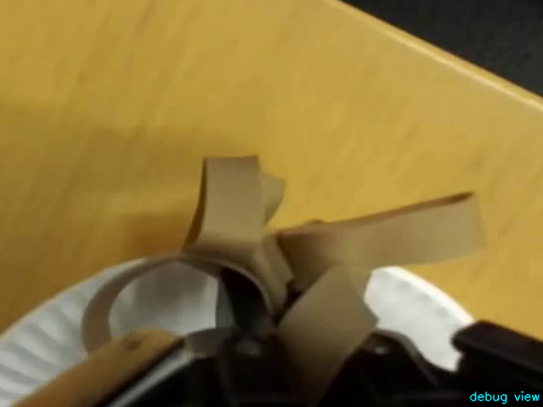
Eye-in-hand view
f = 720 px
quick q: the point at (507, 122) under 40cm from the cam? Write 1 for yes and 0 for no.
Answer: 1
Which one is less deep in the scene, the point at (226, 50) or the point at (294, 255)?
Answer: the point at (294, 255)
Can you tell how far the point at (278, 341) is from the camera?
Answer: 13.7cm
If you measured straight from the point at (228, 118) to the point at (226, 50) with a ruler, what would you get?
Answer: 2.2cm
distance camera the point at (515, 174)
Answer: 26.4cm
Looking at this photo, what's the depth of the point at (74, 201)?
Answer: 24.8cm
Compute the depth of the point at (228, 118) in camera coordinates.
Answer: 24.7cm
